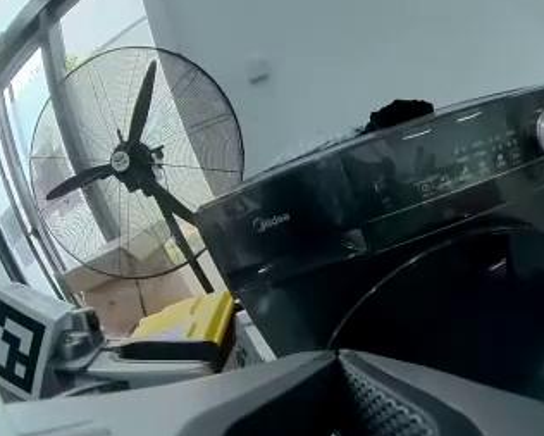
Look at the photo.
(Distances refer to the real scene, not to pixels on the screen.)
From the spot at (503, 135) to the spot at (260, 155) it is 95 cm.
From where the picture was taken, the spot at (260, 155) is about 111 cm away.
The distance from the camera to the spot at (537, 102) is 21 cm.
